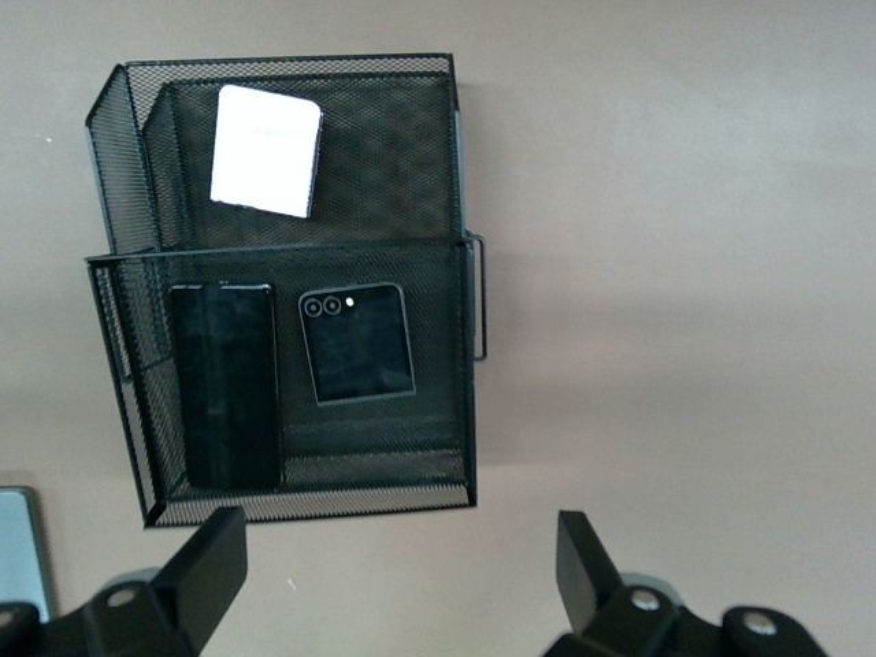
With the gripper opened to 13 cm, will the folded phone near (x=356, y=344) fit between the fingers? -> yes
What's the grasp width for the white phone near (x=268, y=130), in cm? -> I'd estimate 8.5 cm.
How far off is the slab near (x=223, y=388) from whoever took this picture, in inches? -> Its depth is about 17.3 in.
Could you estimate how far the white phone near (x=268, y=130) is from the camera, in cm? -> Looks like 43.6 cm.
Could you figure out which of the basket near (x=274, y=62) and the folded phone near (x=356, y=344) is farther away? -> The folded phone, I'd say.
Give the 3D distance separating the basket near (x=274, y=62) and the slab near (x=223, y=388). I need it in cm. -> ~26.3 cm
